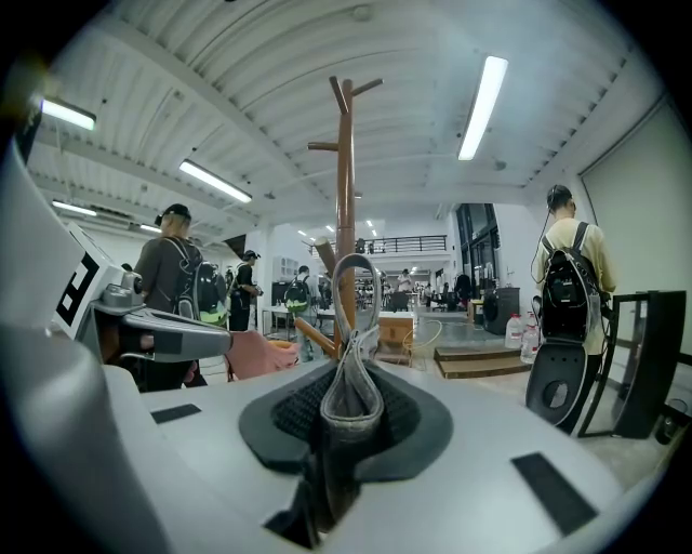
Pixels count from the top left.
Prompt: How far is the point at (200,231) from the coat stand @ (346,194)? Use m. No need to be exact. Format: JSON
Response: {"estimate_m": 6.1}

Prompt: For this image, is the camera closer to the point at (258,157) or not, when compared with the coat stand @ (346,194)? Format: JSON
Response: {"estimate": false}

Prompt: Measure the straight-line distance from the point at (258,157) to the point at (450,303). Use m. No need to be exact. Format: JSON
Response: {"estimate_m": 7.9}

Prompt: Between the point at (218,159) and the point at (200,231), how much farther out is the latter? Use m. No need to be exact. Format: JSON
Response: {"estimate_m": 2.2}

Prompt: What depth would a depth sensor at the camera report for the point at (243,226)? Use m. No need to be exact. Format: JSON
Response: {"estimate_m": 4.1}

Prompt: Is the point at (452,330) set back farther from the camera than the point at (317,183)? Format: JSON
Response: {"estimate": true}

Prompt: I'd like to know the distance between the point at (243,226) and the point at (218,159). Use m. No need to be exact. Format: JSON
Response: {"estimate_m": 2.6}

